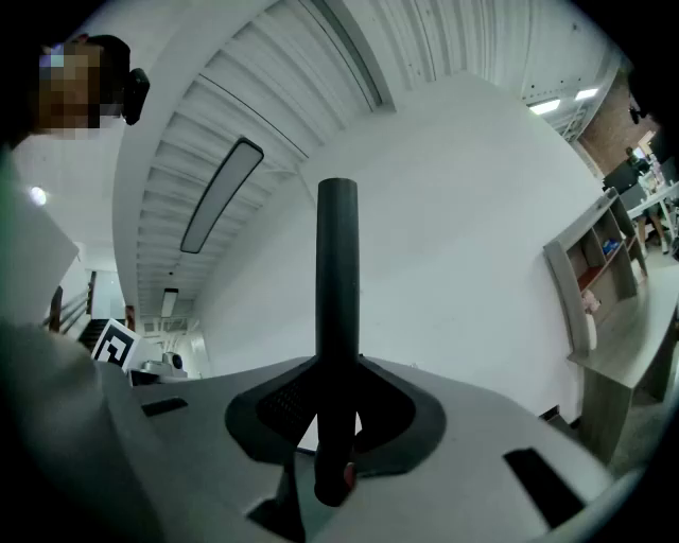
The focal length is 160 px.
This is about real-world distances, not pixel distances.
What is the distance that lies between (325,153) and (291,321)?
4.866 feet

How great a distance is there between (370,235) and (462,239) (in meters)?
0.527

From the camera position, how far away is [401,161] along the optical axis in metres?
0.910

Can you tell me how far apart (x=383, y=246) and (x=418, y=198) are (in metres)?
0.364

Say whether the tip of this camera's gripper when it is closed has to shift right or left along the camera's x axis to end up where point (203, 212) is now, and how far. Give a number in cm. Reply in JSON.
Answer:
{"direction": "left", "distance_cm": 101.4}

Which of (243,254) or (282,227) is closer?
(282,227)

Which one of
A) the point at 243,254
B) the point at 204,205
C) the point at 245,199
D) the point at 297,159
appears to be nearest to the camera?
the point at 204,205

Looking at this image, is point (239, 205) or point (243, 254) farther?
point (243, 254)

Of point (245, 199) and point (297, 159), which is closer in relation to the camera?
point (297, 159)

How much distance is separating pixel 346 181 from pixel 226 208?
185.4 centimetres

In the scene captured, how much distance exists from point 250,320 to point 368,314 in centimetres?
122.4

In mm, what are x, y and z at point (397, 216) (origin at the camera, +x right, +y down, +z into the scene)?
(350, -340, 905)

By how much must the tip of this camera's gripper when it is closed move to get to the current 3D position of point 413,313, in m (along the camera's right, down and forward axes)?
(0.412, 0.169, 0.711)

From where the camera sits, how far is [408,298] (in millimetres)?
836

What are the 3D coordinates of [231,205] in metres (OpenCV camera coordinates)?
(-1.108, -0.700, 1.391)

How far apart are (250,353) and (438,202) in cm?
206.0

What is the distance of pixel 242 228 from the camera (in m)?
1.716

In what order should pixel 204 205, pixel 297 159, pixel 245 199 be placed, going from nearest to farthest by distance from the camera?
1. pixel 204 205
2. pixel 297 159
3. pixel 245 199

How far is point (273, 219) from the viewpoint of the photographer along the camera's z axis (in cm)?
143.8

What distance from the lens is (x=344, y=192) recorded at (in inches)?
3.72

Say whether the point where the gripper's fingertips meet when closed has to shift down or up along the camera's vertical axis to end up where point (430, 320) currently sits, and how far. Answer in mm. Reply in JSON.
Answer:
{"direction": "down", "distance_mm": 204}

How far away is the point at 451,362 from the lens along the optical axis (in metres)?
0.687

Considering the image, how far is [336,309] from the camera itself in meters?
0.092

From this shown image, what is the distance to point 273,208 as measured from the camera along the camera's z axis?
1.463 meters

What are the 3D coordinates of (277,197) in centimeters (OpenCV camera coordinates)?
(-62.1, -75.5, 145.3)

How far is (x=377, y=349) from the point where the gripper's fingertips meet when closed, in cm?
90.8

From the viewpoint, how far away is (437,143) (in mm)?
798
